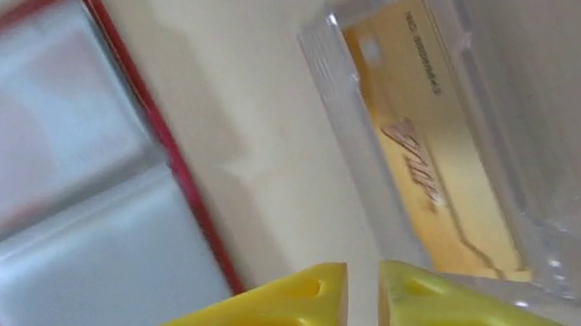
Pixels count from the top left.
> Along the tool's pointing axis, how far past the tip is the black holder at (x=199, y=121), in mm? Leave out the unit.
No black holder visible.
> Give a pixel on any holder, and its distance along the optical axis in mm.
(x=60, y=183), 196 mm
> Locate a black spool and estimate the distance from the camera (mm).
Not in frame.
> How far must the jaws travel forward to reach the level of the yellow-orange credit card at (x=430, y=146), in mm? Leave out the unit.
66
